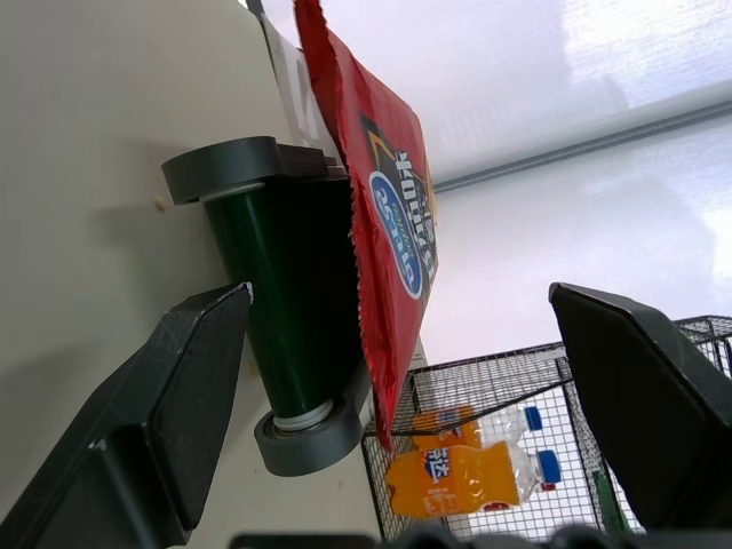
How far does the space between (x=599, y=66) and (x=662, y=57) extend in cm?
10.7

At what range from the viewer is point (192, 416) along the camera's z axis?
0.072 m

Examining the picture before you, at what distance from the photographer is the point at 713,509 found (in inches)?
2.43

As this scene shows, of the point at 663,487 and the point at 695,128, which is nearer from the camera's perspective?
the point at 663,487

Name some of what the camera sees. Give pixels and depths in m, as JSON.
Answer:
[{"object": "end roller", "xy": [300, 333], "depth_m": 0.164}, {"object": "bag", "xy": [384, 195], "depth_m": 0.147}]

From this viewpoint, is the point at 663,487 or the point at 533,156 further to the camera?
the point at 533,156

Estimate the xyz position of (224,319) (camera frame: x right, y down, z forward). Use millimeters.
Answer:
(-28, 9, 90)

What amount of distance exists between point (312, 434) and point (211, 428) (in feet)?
0.278

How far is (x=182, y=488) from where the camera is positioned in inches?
2.65

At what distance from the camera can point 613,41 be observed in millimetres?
823

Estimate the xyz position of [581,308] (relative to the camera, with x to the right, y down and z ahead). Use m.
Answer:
(0.045, 0.007, 0.094)

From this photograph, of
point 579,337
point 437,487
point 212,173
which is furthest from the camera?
point 437,487

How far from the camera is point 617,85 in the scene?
0.837m

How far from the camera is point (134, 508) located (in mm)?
62

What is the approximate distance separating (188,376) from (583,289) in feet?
0.271

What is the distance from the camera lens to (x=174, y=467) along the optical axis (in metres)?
0.066

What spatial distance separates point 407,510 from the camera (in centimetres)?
42.0

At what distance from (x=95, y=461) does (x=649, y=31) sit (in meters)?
1.044
